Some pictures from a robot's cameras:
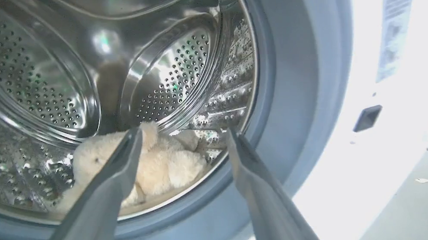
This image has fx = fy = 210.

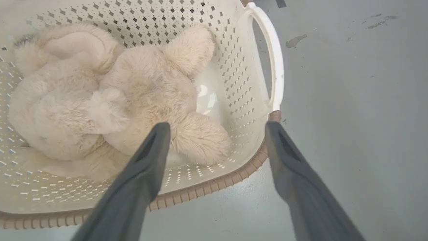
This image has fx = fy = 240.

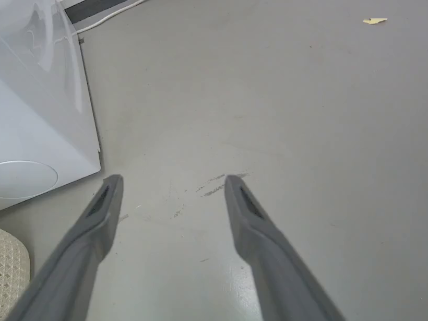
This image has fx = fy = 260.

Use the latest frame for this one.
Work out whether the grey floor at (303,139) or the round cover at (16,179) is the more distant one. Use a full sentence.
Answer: Checking the grey floor at (303,139) against the round cover at (16,179), the farther from the camera turns out to be the grey floor.
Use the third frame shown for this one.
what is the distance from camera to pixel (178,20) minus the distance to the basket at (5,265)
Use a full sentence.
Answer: The depth gap between the basket at (5,265) and the farther pixel (178,20) is 37.4 centimeters.
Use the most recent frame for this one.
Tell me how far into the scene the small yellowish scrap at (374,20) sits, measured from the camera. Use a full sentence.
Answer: The estimated depth of the small yellowish scrap at (374,20) from the camera is 61.7 centimeters.
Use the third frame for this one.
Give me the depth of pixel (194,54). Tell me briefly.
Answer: The range from the camera to pixel (194,54) is 60.9 centimeters.
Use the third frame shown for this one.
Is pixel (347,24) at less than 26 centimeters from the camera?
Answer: no
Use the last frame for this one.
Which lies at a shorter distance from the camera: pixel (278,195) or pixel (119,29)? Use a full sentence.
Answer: Between pixel (278,195) and pixel (119,29), the one closer to the camera is pixel (278,195).
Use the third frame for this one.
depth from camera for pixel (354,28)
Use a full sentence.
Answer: From where the picture was taken, pixel (354,28) is about 60.9 centimeters away.
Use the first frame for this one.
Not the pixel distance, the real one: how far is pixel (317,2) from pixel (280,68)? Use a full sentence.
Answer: In the real scene, pixel (317,2) and pixel (280,68) are separated by 6.4 centimeters, point to point.
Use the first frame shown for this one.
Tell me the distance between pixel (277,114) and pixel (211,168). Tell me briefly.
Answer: Between pixel (277,114) and pixel (211,168), the distance is 11.8 centimeters.
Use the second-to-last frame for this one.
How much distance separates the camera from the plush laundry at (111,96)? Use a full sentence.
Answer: The plush laundry at (111,96) appears at a camera distance of 21.8 centimeters.
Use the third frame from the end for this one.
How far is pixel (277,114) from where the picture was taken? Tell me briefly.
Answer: Pixel (277,114) sits 20.2 centimeters from the camera.
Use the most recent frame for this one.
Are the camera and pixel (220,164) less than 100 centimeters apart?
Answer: yes
